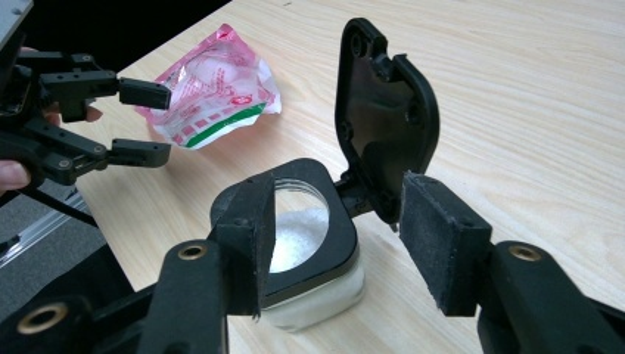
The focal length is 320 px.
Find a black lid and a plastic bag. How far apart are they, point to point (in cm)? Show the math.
Black lid: pixel (386, 106), depth: about 12.6 cm
Plastic bag: pixel (220, 83), depth: about 34.0 cm
Difference across the image: about 14.6 cm
Depth difference = 34.0 - 12.6 = 21.4 cm
Total distance = sqrt(difference across the image^2 + depth difference^2) = sqrt(14.6^2 + 21.4^2) = 25.9 cm
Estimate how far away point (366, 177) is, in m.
0.165
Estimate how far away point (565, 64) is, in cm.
30.9
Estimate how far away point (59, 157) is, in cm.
21.4
